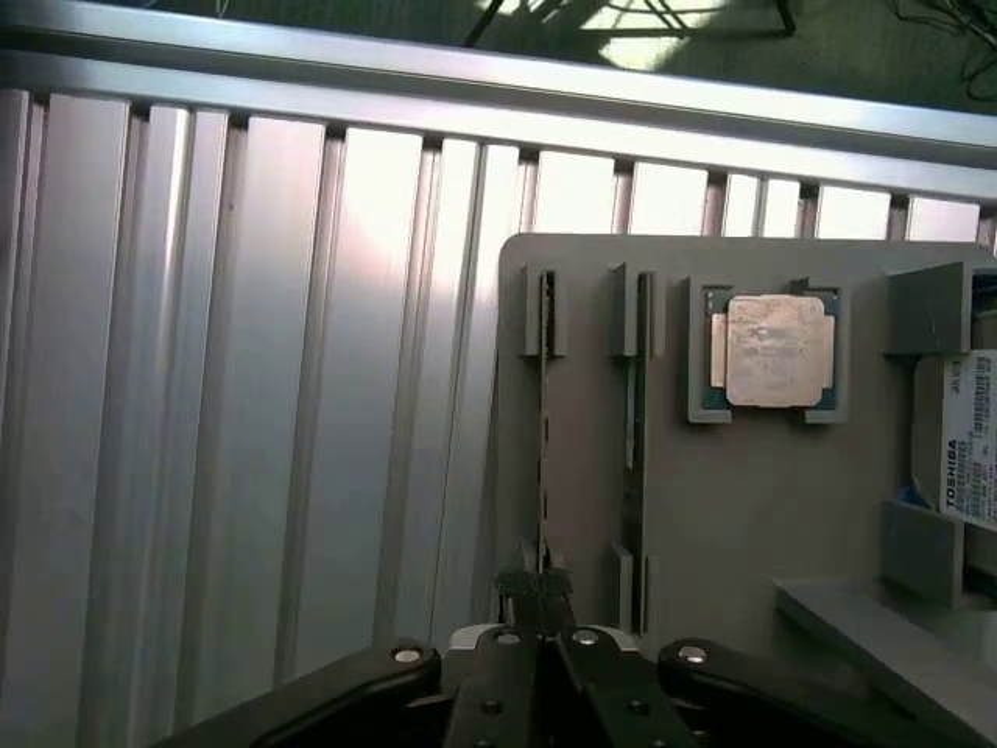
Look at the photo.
Judging by the image, how wide do you think the square silver processor is?
=> 1.7 in.
Depth reading at the square silver processor?
=> 9.4 in.
